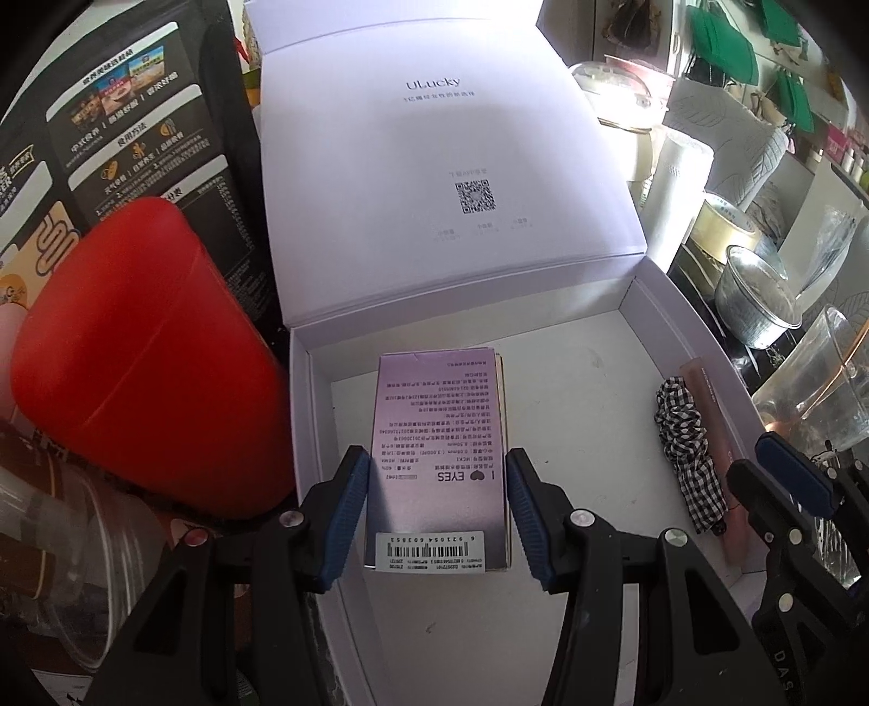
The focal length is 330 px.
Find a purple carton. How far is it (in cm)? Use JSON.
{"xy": [439, 511], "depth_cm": 10.7}
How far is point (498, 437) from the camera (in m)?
0.120
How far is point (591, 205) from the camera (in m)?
0.167
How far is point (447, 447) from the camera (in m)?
0.118
